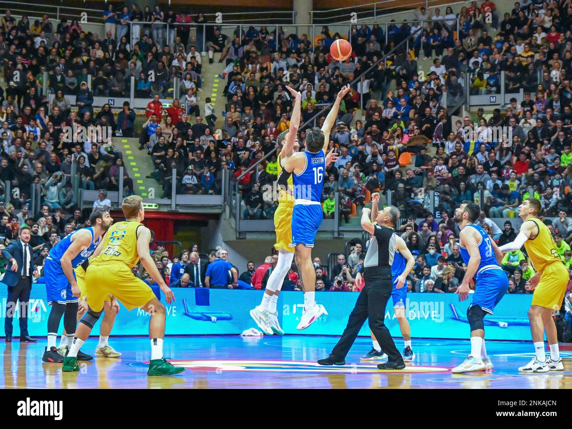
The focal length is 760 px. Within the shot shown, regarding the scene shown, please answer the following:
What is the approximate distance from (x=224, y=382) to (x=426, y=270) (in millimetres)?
10972

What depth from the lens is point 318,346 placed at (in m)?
15.1

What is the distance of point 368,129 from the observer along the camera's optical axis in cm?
2464

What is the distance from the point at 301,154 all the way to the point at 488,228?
10.6 metres

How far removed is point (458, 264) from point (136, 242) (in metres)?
11.3

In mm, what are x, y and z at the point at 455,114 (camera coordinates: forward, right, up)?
(25931, 5783, 3418)

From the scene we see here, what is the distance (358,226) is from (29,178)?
9360mm

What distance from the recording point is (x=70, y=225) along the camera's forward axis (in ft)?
63.1

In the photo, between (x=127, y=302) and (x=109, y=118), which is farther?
(x=109, y=118)

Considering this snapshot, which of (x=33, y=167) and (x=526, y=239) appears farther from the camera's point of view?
(x=33, y=167)

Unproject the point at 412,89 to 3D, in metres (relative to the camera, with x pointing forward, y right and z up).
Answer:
(25.64, 4.26, 4.21)

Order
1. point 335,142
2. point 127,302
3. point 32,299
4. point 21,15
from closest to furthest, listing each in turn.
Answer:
point 127,302 < point 32,299 < point 335,142 < point 21,15

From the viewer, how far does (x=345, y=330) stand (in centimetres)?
1059

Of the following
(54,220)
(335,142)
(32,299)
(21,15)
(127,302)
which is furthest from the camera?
(21,15)

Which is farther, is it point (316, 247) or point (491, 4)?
point (491, 4)

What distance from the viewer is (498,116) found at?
2348 cm

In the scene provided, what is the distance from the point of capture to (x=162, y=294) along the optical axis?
18.4 metres

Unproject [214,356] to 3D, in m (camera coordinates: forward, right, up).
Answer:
(12.53, -1.18, -2.34)

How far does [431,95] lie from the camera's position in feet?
82.0

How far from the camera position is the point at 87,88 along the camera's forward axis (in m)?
25.3

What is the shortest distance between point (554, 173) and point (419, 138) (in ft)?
14.6

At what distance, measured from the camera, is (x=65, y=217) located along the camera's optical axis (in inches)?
831

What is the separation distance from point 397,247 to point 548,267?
2550mm
